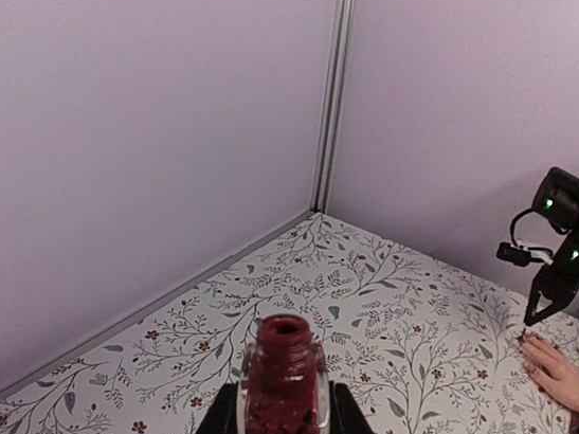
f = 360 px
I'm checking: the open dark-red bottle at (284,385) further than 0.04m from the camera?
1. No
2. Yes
2
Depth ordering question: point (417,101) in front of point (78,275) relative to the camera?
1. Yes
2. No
2
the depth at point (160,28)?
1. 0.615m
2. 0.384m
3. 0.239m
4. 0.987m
2
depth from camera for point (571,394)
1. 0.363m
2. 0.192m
1
